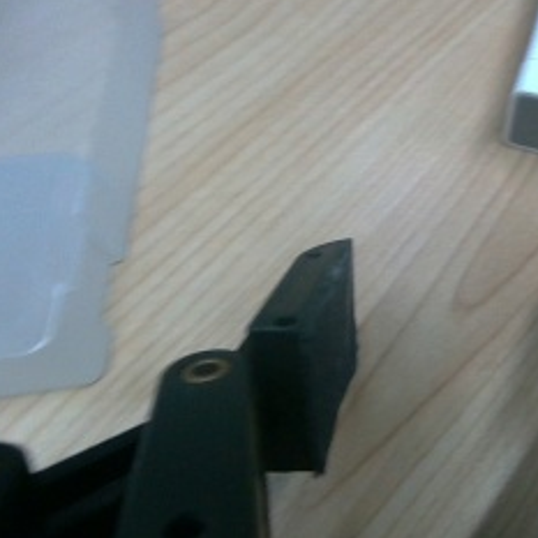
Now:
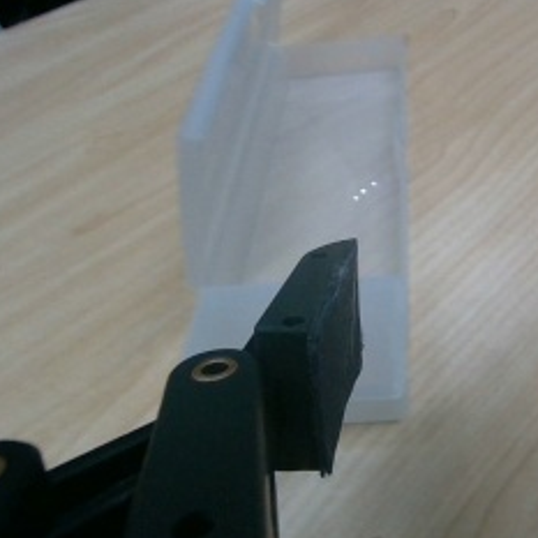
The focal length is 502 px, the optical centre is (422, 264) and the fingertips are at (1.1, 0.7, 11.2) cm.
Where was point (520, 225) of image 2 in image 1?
[320, 86]
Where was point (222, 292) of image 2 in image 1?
out of view
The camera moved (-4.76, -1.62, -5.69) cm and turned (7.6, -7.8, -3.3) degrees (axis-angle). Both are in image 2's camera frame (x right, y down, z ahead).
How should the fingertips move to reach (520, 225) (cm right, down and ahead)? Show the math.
Match in image 1: (320, 86)
Lens distortion: small
Corrected for the turn = (320, 86) rotated by (-7.6, 7.8, 3.3) degrees = (400, 157)
Shift in x = 400 - 520 = -120 px
Pixels from centre = 400 - 422 = -22 px
Depth = (focal length * move right - pixels from centre * move ahead) / shift = (502 * (-4.76) - (-22) * (-5.69)) / (-120) = (-2389.52 - 125.18) / (-120) = -2514.7 / (-120) = 21.0 cm
Right of the camera = (x - centre x) * depth / focal length = (520 - 422) * 21.0 / 502 = 4.1 cm
Down from the camera = (y - centre y) * depth / focal length = (225 - 264) * 21.0 / 502 = -1.6 cm
From the fingertips = (right, down, depth) - fingertips = (4.1, -1.6, 21.0) - (1.1, 0.7, 11.2) = (3.0, -2.3, 9.8) cm
Would the fingertips close on that exact spot? no
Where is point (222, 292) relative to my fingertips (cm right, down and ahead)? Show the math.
Match in image 1: out of view, so can't triangulate
Estimated depth ≈ 16.8 cm
Right of the camera = (x - centre x) * depth / focal length = (222 - 422) * 16.8 / 502 = -6.7 cm
Down from the camera = (y - centre y) * depth / focal length = (292 - 264) * 16.8 / 502 = 0.9 cm
From the fingertips = (right, down, depth) - fingertips = (-6.7, 0.9, 16.8) - (1.1, 0.7, 11.2) = (-7.8, 0.2, 5.6) cm
Would the fingertips close on that exact spot? no
